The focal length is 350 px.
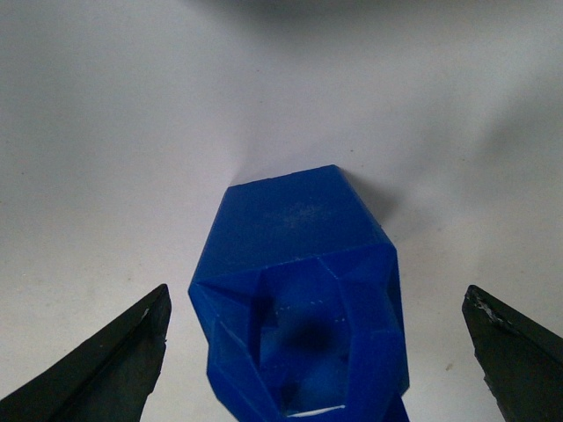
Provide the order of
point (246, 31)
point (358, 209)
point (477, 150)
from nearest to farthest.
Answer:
1. point (358, 209)
2. point (246, 31)
3. point (477, 150)

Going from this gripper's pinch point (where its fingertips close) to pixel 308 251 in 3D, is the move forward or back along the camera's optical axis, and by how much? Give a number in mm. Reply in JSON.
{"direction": "back", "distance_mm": 27}

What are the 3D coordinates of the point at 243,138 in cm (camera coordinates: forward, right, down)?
(13.1, -1.4, -2.9)

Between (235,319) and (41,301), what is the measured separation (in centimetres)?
12.8

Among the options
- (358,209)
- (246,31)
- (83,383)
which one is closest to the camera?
(83,383)

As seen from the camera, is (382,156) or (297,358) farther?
(382,156)

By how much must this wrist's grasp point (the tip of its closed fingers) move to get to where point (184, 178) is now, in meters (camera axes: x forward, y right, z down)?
(0.035, -0.045, -0.037)

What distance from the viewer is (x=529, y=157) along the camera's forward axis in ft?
0.460

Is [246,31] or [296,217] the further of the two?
[246,31]

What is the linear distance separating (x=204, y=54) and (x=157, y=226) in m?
0.068

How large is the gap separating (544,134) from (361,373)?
5.14 inches

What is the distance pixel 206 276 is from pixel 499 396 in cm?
7.9

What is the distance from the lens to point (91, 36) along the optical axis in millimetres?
115

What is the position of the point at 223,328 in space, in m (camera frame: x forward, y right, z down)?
(0.068, -0.011, 0.022)

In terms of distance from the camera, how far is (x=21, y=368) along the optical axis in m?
0.163

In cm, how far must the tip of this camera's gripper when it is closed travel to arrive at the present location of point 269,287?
3.2

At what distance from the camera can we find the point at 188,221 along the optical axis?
0.142 meters

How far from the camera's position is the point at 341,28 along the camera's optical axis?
0.119 metres

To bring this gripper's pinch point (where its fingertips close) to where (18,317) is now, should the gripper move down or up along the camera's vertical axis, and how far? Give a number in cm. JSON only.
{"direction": "down", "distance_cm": 2.3}

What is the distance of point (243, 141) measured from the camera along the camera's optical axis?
0.131 metres

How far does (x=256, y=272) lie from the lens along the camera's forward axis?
71mm

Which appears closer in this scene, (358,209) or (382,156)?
(358,209)

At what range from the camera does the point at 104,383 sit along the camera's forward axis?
0.225ft

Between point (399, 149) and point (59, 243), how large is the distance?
0.142m

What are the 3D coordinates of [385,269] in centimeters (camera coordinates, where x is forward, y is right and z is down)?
(6.9, 2.1, 1.1)

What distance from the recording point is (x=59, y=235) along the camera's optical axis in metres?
0.141

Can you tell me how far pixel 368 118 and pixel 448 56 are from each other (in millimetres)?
35
